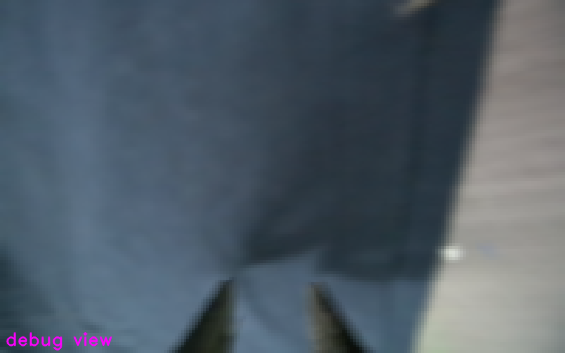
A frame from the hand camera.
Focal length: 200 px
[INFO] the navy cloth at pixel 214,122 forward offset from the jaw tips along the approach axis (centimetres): 2.7
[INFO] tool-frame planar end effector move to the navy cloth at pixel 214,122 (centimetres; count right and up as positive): (-2.4, 6.9)
